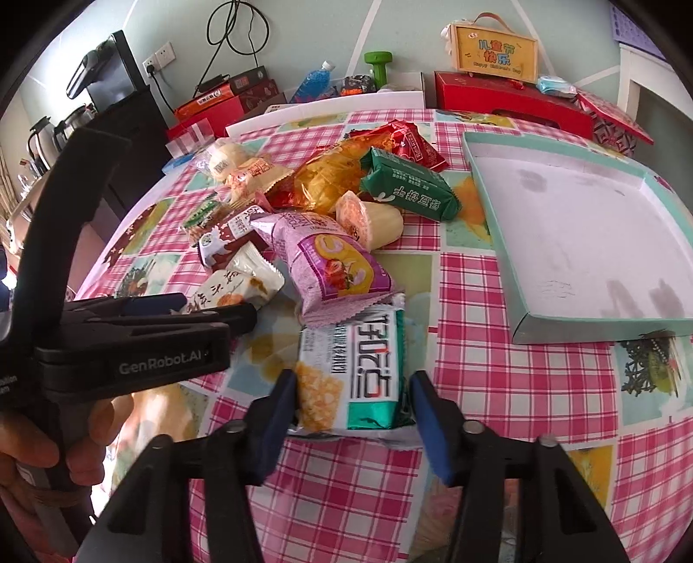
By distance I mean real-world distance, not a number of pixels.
### Measure the straight-line distance from the spot at pixel (386, 231) to the spot at pixel (503, 377).
11.6 cm

### Find a green-and-white packet and give the pixel.
(351, 373)

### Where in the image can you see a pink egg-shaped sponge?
I can't see the pink egg-shaped sponge here.

### How far away does the table at (498, 390) sit from the point where this was shot?
11.8 cm

